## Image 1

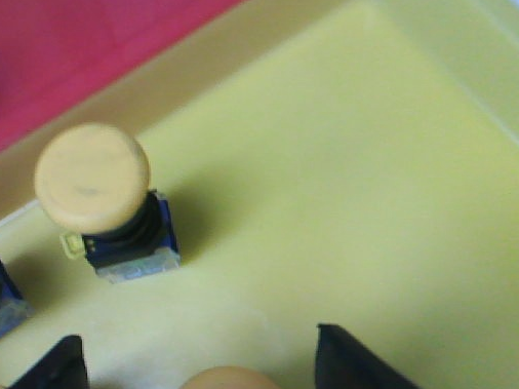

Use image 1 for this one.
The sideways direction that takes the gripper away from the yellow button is right.
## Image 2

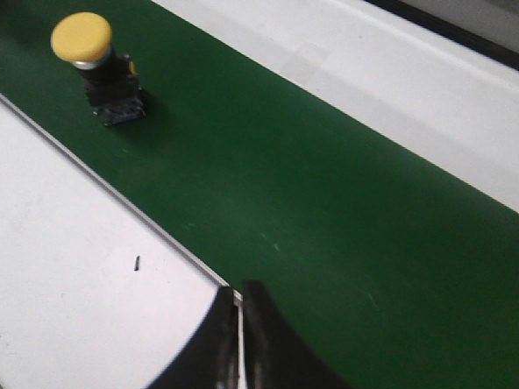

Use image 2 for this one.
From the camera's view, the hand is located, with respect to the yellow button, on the right.
